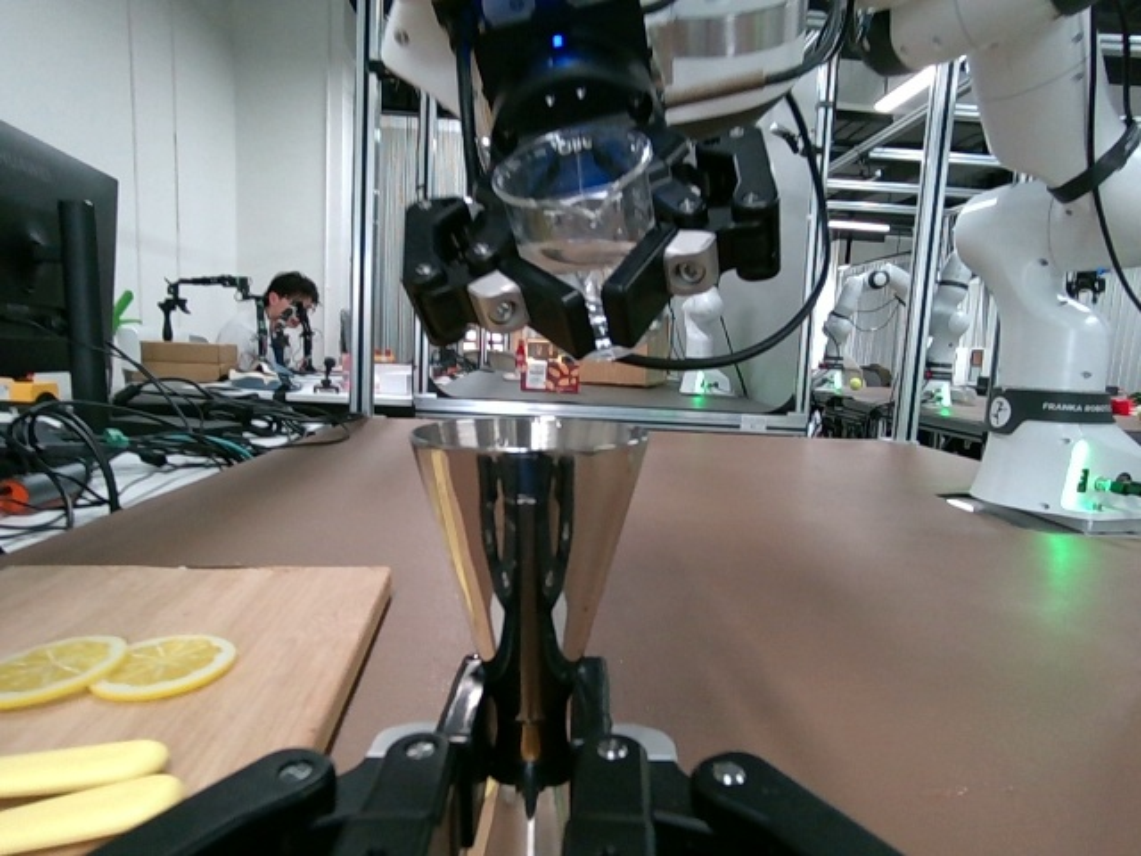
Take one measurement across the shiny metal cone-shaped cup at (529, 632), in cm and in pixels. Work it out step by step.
True size ≈ 7.9 cm
Edge pixels: (529, 418), (529, 792)
Size in the image = 792 − 418 = 374 px
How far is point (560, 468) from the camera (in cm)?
12.2
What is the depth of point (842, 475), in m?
1.06
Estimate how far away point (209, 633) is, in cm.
34.9
